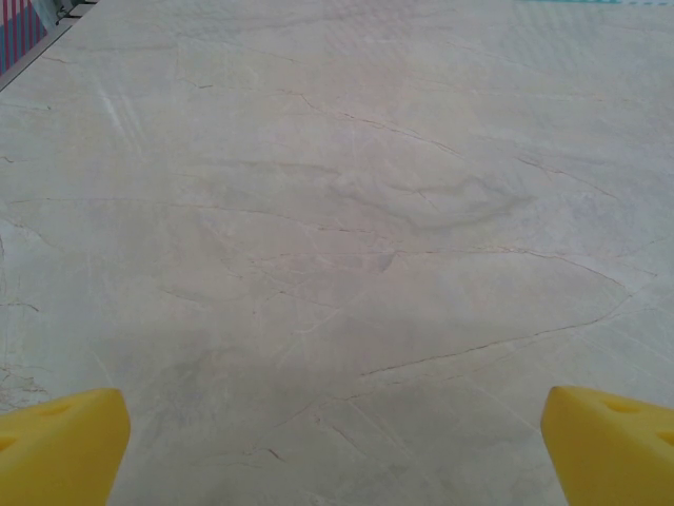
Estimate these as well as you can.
(1) From this vantage point, how far off is the spot at pixel (46, 162)?
Solution: 225 millimeters
(2) The spot at pixel (596, 237): how much farther than the spot at pixel (527, 328)?
Solution: 28 millimeters
(3) Which is further into the scene, the spot at pixel (129, 31) or the spot at pixel (27, 160)?
Solution: the spot at pixel (129, 31)
(4) Find the distance between the spot at pixel (589, 443) and the camera.
Solution: 81 millimeters
(5) What's the spatial distance between the spot at pixel (27, 160) and the spot at pixel (527, 328)?
Solution: 266 millimeters
(6) Give me the depth of the spot at pixel (72, 157).
Solution: 227 millimeters
